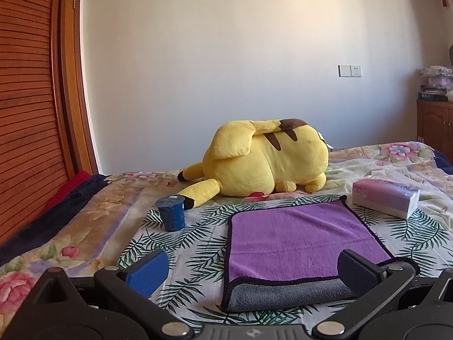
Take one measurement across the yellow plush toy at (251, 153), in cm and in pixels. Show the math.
Actual span ≈ 20.7 cm
Endpoints: (247, 120), (256, 192)
Span in pixels = √((256 - 247)² + (192 - 120)²) = 73 px
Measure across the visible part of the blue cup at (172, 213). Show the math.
Actual span ≈ 5.2 cm
Endpoints: (159, 213), (184, 213)
Span in pixels = 184 - 159 = 25 px
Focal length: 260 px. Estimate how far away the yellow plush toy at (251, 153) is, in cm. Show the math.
Distance from the camera = focal length · actual span / span in pixels = 260 · 20.7 / 73 = 73.7 cm
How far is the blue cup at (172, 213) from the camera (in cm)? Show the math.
Distance from the camera = focal length · actual span / span in pixels = 260 · 5.2 / 25 = 54.1 cm
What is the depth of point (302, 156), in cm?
72.9
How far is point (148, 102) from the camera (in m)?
1.582
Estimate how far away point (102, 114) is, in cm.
158.2
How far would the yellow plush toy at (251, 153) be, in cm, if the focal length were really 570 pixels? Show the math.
Distance from the camera = focal length · actual span / span in pixels = 570 · 20.7 / 73 = 161.6 cm
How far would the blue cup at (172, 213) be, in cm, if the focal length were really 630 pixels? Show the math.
Distance from the camera = focal length · actual span / span in pixels = 630 · 5.2 / 25 = 131.0 cm
